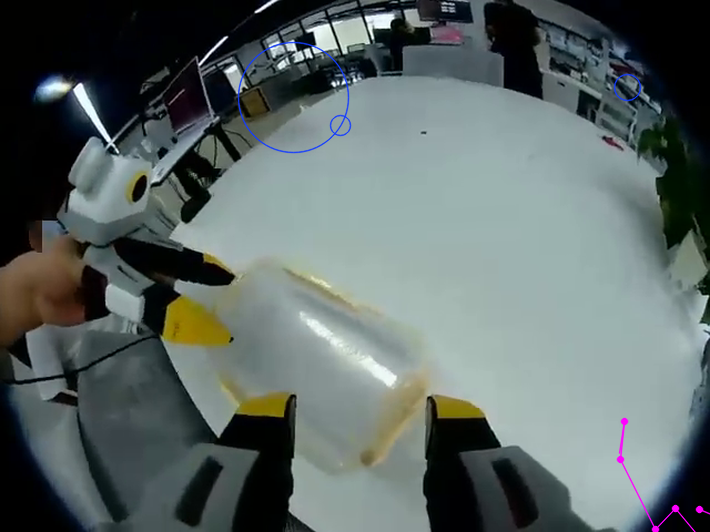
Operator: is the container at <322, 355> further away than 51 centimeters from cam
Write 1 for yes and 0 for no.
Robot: 0
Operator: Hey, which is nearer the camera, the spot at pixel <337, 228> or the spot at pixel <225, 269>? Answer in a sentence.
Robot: Of the spot at pixel <337, 228> and the spot at pixel <225, 269>, the lower depth value goes to the spot at pixel <225, 269>.
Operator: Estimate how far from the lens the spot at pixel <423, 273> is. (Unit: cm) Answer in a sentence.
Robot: The distance between the camera and the spot at pixel <423, 273> comes out to 23.5 centimeters.
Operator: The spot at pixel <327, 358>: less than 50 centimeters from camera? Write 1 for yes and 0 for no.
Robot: 1
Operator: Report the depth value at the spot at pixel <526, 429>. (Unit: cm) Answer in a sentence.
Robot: The distance between the lens and the spot at pixel <526, 429> is 13.3 centimeters.
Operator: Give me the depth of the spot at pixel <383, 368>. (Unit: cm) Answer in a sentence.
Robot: The photo places the spot at pixel <383, 368> at a depth of 20.1 centimeters.
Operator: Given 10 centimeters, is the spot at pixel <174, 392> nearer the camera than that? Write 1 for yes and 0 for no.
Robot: 0
